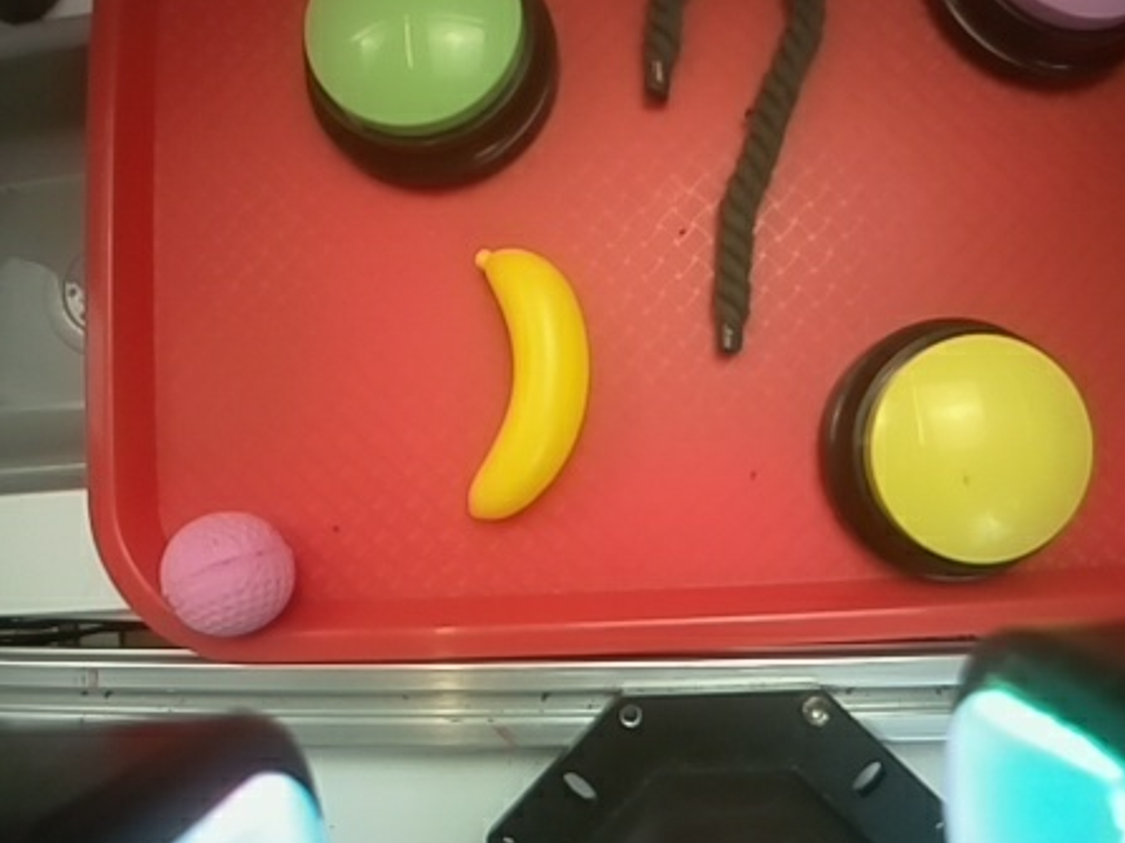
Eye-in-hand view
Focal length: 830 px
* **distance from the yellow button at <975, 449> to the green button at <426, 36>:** 210 millimetres
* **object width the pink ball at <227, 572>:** 40 millimetres
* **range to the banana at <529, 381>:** 264 millimetres
